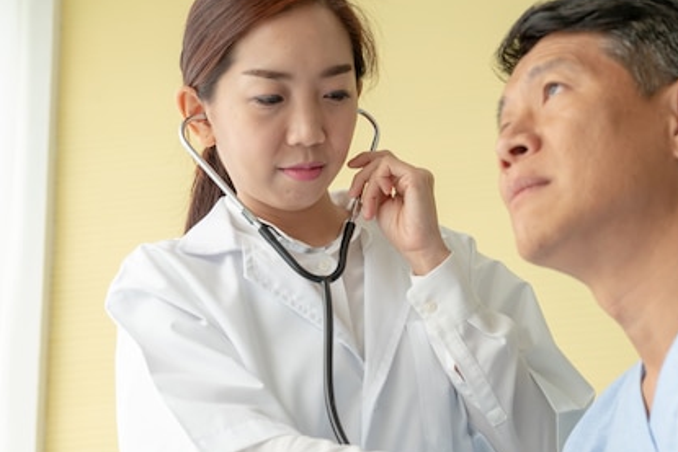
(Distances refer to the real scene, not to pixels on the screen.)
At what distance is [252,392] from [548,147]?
47 centimetres

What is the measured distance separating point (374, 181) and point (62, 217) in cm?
169

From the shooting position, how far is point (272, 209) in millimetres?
1768

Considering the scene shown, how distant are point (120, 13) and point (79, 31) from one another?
4.6 inches

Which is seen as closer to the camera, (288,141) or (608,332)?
(288,141)

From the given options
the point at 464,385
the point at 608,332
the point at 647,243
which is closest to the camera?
the point at 647,243

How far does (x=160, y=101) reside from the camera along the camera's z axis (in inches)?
129

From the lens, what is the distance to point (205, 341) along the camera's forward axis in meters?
1.58

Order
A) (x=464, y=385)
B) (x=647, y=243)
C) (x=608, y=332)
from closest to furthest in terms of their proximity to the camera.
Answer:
(x=647, y=243), (x=464, y=385), (x=608, y=332)

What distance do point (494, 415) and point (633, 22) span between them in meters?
0.54

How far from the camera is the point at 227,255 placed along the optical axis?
5.62 feet

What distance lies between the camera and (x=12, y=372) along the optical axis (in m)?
3.03

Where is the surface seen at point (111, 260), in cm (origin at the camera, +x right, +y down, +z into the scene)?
(-57, 9, 317)

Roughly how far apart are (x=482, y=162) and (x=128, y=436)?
5.46 feet

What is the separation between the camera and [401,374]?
1.65 metres

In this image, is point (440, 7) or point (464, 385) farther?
point (440, 7)

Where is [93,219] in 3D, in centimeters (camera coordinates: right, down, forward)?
(-62, -2, 321)

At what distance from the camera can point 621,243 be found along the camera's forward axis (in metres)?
1.30

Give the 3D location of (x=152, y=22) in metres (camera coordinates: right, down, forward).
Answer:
(-0.49, -0.54, 3.35)

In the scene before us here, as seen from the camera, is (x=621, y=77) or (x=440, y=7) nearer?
(x=621, y=77)

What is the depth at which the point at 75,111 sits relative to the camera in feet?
10.8

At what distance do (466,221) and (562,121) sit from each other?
1.70 meters

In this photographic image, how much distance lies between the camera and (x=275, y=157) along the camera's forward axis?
5.39 ft
